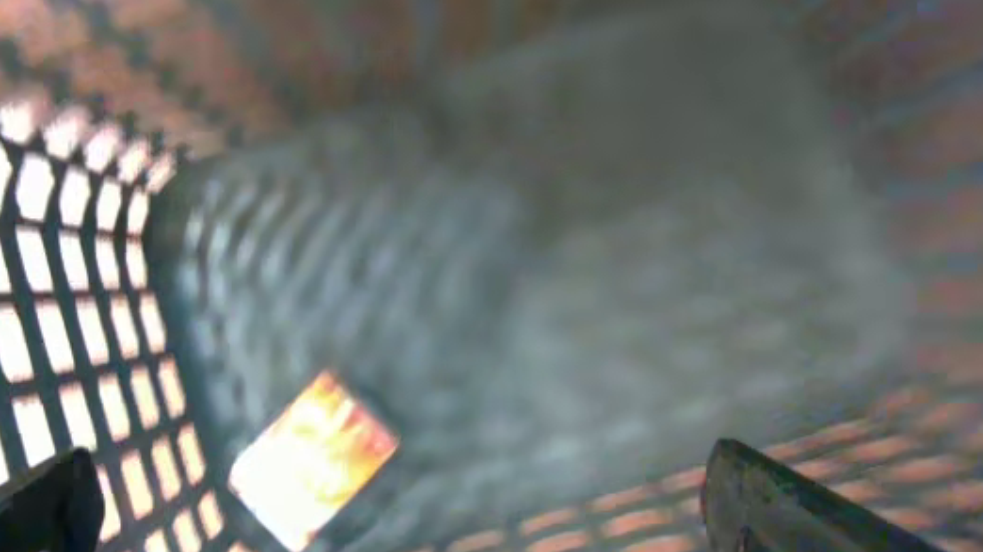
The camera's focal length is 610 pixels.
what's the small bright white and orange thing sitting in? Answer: a mesh-sided basket
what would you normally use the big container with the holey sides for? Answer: it's normally used for holding, storing or carrying things.
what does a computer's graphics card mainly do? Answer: it mainly handles drawing images and video for the screen.
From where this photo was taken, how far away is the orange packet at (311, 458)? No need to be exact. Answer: 300 mm
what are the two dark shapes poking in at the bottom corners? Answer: they look like the fingers of the gripper.
